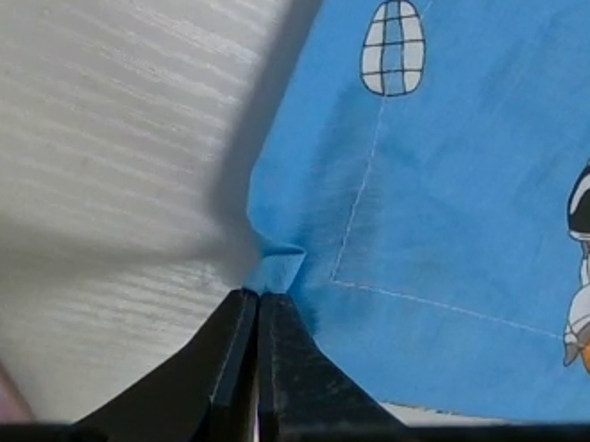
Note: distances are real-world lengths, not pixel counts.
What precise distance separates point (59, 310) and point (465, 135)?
3.86 inches

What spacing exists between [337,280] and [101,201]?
58 mm

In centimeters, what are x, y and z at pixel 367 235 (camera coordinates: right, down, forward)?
(1.7, 0.3, 16.2)

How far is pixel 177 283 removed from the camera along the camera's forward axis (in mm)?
151

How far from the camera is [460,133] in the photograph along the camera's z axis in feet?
0.532

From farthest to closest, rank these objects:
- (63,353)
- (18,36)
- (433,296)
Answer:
1. (433,296)
2. (63,353)
3. (18,36)

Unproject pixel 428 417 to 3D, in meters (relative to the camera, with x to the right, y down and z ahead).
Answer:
(0.038, 0.057, 0.201)

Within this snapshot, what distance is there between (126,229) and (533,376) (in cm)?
13.5

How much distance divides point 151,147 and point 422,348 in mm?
93

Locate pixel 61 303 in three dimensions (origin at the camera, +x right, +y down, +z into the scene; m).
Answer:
(-0.047, 0.017, 0.141)

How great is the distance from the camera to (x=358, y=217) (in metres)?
0.159

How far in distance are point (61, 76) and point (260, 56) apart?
1.50 inches

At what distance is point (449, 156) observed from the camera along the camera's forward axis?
164 millimetres

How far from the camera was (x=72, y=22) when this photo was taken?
0.121 meters

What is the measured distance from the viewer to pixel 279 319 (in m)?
0.123

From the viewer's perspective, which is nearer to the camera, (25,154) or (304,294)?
(25,154)

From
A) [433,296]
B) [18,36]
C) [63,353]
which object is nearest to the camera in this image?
[18,36]

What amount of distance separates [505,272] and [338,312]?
0.164ft

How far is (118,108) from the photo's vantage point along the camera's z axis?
0.130m

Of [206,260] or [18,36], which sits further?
[206,260]

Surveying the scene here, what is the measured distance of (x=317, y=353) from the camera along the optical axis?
0.105 meters

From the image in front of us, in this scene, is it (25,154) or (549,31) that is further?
(549,31)

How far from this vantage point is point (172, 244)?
0.146m
